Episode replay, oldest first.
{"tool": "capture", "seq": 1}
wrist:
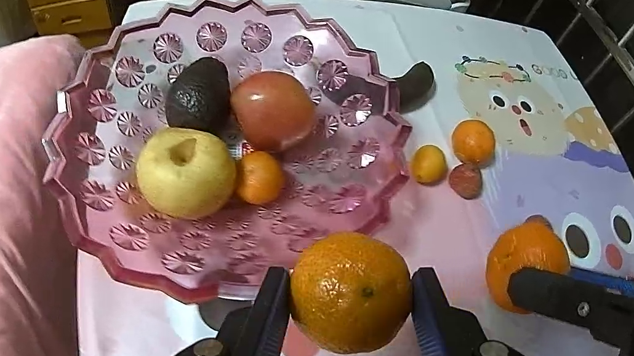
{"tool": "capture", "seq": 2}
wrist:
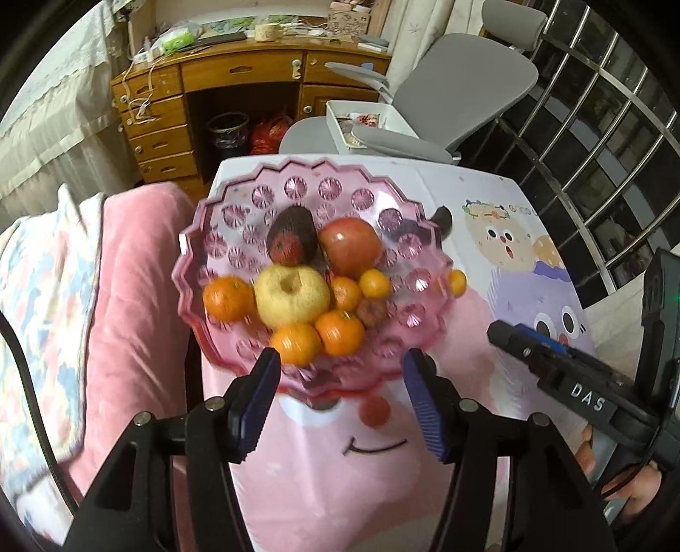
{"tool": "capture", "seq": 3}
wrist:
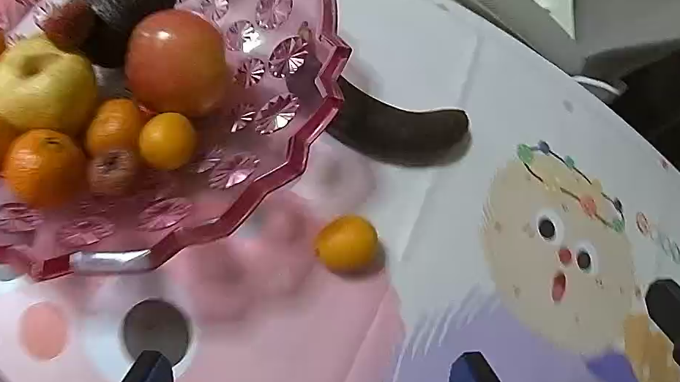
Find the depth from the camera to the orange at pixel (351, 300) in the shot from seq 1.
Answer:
The orange at pixel (351, 300) in the shot from seq 1 sits about 106 mm away.
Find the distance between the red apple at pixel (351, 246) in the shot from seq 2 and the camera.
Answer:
About 260 mm from the camera.
